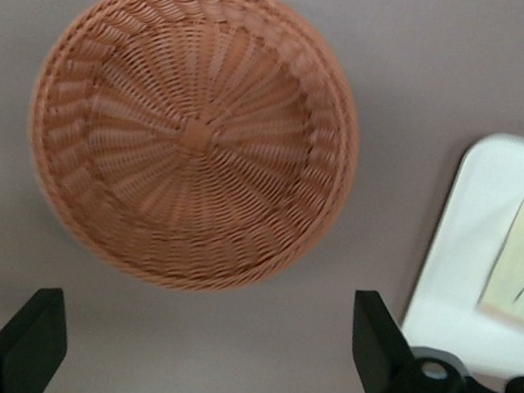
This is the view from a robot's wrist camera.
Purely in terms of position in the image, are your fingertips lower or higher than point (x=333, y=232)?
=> lower
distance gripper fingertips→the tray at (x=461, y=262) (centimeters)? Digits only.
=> 44.3
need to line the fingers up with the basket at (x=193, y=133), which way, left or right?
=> left
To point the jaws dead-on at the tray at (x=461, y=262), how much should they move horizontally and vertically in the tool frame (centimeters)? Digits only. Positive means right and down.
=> 24.3, 13.8
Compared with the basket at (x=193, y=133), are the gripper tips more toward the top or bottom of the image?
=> bottom
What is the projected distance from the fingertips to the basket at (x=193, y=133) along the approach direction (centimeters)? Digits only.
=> 31.7
